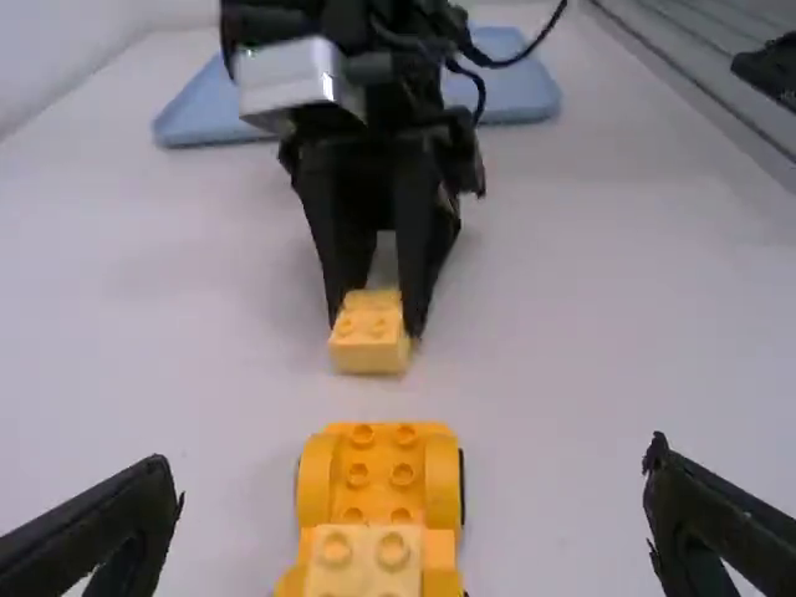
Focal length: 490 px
left or right of the jaws: the block at <368, 341>
=> left
What's the forward offset of the block at <368, 341> from the fingertips along the tool axis in cm? Number only.
=> 12.0
